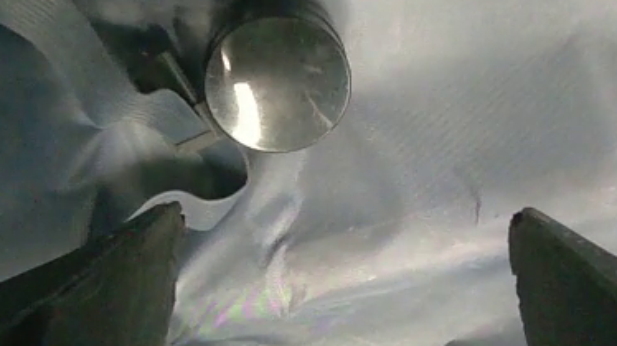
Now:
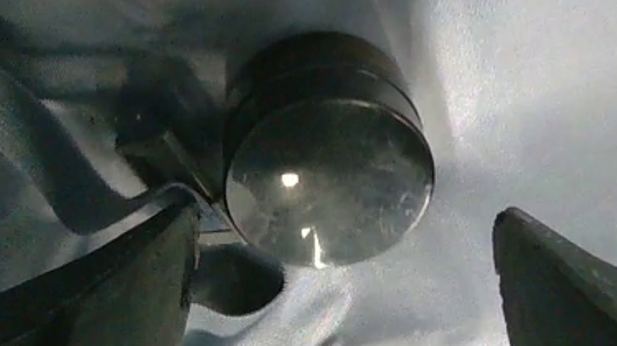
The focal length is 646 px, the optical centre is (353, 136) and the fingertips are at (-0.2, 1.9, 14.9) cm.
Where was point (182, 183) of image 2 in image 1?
[174, 91]
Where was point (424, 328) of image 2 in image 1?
[357, 225]
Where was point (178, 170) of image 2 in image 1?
[173, 81]
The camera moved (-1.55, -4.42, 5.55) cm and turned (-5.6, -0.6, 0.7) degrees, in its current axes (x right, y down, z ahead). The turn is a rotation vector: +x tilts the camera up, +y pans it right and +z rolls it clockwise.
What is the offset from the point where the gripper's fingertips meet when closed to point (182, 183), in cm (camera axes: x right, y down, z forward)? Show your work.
Match in image 1: (174, 91)
Lens distortion: small
Without the rotation = (174, 91) rotated by (5.6, 0.6, -0.7) degrees = (178, 29)
Disparity in y = 29 − 183 = -154 px
Pixels from centre = 29 − 136 = -107 px
Depth = (focal length × move down − pixels from centre × move ahead) / disparity = (646 × (-4.42) − (-107) × 5.55) / (-154) = (-2855.32 − (-593.85)) / (-154) = -2261.47 / (-154) = 14.7 cm
Right of the camera = (x − centre x) × depth / focal length = (182 − 353) × 14.7 / 646 = -3.9 cm
Down from the camera = (y − centre y) × depth / focal length = (183 − 136) × 14.7 / 646 = 1.1 cm
Offset = (right, down, depth) − fingertips = (-3.9, 1.1, 14.7) − (-0.2, 1.9, 14.9) = (-3.7, -0.8, -0.2) cm
Is that point where the fingertips would close? maybe
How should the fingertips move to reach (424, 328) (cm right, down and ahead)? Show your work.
Match in image 1: (357, 225)
Lens distortion: small
Without the rotation = (357, 225) rotated by (5.6, 0.6, -0.7) degrees = (364, 161)
Disparity in y = 161 − 328 = -167 px
Pixels from centre = 161 − 136 = 25 px
Depth = (focal length × move down − pixels from centre × move ahead) / disparity = (646 × (-4.42) − 25 × 5.55) / (-167) = (-2855.32 − 138.75) / (-167) = -2994.07 / (-167) = 17.9 cm
Right of the camera = (x − centre x) × depth / focal length = (424 − 353) × 17.9 / 646 = 2.0 cm
Down from the camera = (y − centre y) × depth / focal length = (328 − 136) × 17.9 / 646 = 5.3 cm
Offset = (right, down, depth) − fingertips = (2.0, 5.3, 17.9) − (-0.2, 1.9, 14.9) = (2.2, 3.4, 3.0) cm
Is that point where the fingertips would close? no
